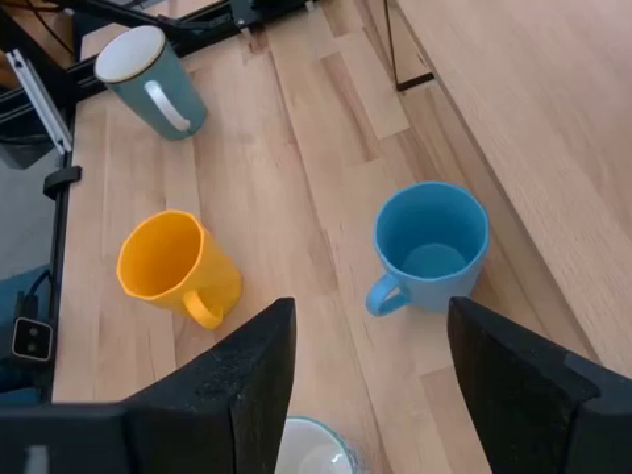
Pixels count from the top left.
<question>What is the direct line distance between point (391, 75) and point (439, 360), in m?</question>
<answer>Somewhere around 0.363 m.</answer>
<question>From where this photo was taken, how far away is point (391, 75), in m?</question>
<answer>0.549 m or so.</answer>
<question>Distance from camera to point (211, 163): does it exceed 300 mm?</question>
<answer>Yep</answer>
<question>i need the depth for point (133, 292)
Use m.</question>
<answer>Its depth is about 0.386 m.</answer>
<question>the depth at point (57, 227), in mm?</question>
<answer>The camera is 595 mm from point (57, 227).</answer>
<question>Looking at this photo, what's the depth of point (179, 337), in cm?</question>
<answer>Around 46.0 cm.</answer>
